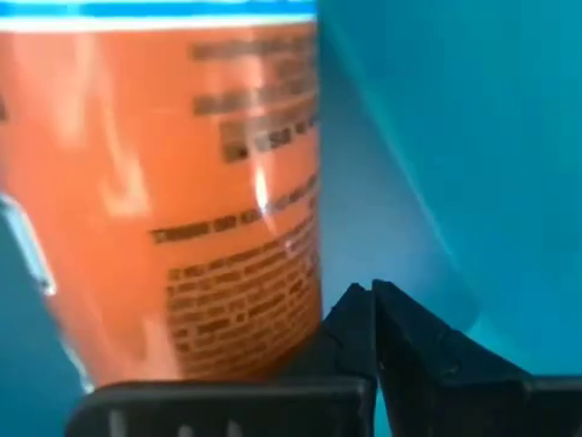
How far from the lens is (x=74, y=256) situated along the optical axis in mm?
66

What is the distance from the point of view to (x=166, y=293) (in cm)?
6.6

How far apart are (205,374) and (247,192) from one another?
0.03m

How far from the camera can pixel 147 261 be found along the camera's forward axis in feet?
0.21

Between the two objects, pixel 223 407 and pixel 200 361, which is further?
pixel 200 361

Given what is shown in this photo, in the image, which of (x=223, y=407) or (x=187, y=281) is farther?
(x=187, y=281)

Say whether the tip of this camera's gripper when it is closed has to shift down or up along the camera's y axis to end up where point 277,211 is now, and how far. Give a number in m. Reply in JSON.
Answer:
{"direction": "up", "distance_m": 0.021}

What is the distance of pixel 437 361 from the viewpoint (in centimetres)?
6.0

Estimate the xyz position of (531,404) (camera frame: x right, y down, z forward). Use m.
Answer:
(0.021, 0.017, 0.033)

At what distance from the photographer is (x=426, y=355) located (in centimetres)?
6.1

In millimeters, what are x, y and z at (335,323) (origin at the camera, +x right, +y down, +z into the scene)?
(9, 21, 76)

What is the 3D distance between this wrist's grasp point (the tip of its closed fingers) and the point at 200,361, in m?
0.05

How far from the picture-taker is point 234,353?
0.07 metres

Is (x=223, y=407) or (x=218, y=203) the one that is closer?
(x=223, y=407)

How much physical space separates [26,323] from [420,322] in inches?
4.60

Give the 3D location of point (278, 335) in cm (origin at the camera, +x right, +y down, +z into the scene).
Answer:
(-0.2, 2.3, 7.7)

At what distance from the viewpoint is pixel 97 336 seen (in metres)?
0.07

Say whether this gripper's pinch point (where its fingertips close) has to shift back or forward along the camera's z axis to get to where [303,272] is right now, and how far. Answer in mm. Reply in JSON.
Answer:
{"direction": "back", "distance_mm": 28}

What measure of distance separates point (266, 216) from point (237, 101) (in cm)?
2.0

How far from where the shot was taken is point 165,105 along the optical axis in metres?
0.06

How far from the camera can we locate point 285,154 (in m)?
0.07

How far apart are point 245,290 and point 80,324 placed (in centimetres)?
3.0

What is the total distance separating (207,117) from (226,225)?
0.02 metres

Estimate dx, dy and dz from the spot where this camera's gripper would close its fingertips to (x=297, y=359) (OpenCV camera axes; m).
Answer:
(-0.020, 0.003, -0.044)
